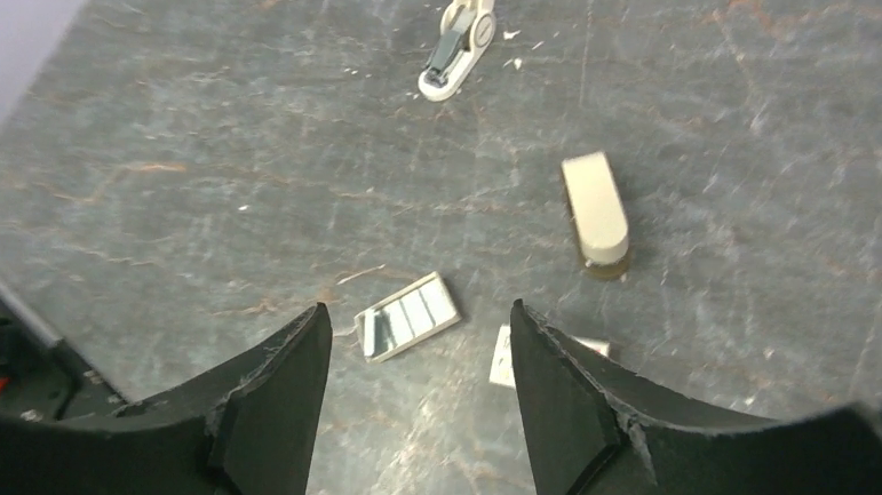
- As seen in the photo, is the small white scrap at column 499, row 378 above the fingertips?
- no
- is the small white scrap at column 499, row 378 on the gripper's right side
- yes
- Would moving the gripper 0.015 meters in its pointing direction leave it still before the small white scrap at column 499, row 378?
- yes
